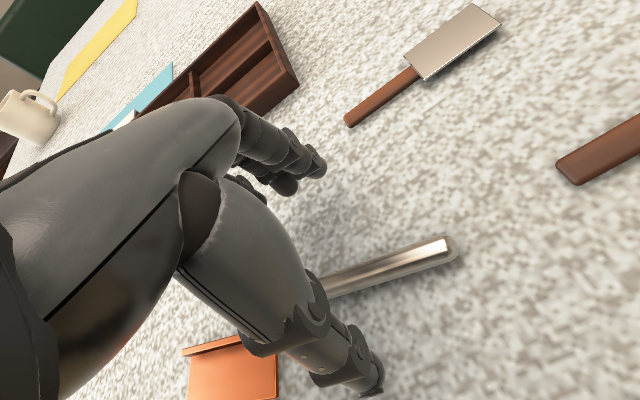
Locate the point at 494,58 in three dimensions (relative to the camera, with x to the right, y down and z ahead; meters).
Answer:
(0.109, -0.088, 0.214)

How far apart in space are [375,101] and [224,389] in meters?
0.219

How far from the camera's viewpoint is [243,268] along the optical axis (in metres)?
0.087

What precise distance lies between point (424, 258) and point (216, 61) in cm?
37.6

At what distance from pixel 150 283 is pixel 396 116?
8.11 inches

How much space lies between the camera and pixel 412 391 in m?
0.164

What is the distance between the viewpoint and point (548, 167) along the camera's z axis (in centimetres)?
17.1

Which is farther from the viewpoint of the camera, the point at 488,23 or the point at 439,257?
the point at 488,23

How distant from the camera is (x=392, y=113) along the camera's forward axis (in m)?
0.242

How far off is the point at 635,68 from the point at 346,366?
0.639 ft

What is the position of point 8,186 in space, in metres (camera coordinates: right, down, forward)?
(-0.059, -0.003, 0.066)

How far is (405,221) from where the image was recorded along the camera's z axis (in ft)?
0.663

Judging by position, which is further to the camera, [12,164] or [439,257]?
[12,164]

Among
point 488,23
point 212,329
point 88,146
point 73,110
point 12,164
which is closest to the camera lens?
point 88,146

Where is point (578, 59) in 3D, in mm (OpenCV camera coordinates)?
(139, -75, 185)

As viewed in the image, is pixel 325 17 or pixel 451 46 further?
pixel 325 17

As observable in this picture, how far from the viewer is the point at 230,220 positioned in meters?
0.085

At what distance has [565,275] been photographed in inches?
5.87

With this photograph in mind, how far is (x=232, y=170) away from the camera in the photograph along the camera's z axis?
0.323m

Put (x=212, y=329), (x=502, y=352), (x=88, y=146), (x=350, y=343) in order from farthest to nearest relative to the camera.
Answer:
(x=212, y=329) > (x=502, y=352) > (x=350, y=343) > (x=88, y=146)

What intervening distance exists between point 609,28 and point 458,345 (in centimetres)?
18.3

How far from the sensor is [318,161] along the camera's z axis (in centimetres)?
19.7

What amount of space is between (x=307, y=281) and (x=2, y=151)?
8.088 feet
